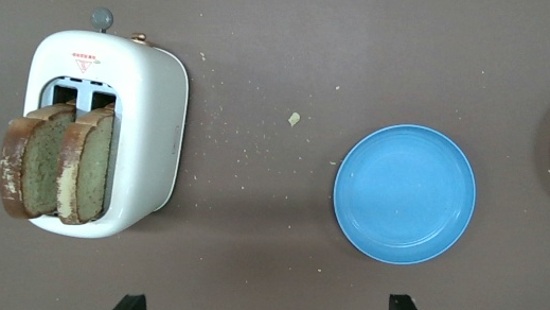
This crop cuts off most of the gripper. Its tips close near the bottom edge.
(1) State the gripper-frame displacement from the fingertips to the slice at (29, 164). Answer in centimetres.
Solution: 23.2 centimetres to the left, then 2.9 centimetres up, then 21.0 centimetres forward
